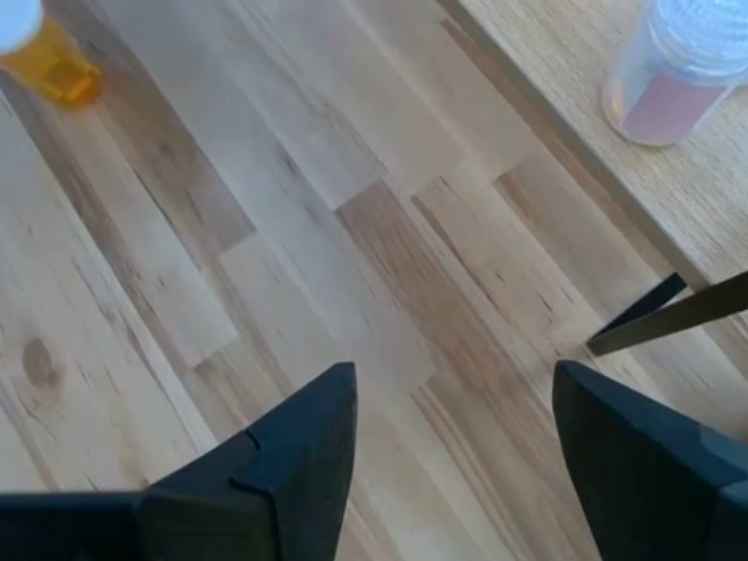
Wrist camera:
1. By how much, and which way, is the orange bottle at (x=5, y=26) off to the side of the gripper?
23.6 cm to the left, more or less.
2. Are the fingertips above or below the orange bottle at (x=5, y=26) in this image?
The fingertips appear below the orange bottle at (x=5, y=26) in the image.
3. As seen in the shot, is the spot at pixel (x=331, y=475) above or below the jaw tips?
The spot at pixel (x=331, y=475) appears below the jaw tips in the shot.
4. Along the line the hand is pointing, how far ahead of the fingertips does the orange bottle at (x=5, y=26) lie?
22.4 cm or so.
